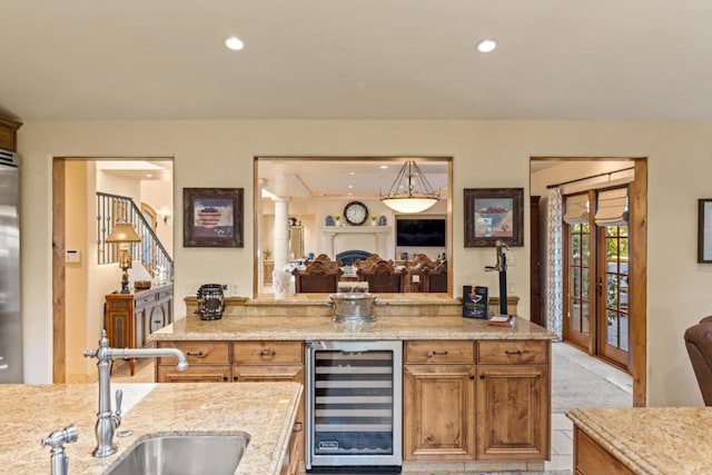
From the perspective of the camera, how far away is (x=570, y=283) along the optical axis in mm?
6156

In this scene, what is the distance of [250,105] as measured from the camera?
10.6 feet

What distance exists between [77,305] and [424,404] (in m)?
3.70

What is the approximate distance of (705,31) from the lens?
2482mm

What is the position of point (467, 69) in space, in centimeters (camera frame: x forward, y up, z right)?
(282, 111, 74)

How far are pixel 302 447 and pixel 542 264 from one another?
5.02 metres

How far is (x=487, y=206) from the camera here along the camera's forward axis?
343cm

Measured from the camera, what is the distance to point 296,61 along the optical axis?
2.76m

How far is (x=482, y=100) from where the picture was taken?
3180 millimetres

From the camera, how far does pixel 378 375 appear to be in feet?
9.26

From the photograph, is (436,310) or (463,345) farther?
(436,310)

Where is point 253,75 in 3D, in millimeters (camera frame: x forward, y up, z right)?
(2889, 1096, -695)

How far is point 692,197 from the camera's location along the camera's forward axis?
11.2 ft

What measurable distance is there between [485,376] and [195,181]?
103 inches

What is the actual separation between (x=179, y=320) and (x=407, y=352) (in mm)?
1728

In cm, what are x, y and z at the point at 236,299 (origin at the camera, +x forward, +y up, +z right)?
(342, -50, -96)

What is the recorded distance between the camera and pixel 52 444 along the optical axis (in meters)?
1.01

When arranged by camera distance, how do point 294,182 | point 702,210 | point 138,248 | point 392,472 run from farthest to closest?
point 294,182, point 138,248, point 702,210, point 392,472

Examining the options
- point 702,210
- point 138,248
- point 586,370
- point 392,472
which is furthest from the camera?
point 138,248

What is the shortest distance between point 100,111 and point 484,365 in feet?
11.1

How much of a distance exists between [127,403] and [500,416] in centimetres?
220

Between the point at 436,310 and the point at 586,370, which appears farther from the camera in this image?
the point at 586,370

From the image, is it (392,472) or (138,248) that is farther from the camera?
(138,248)
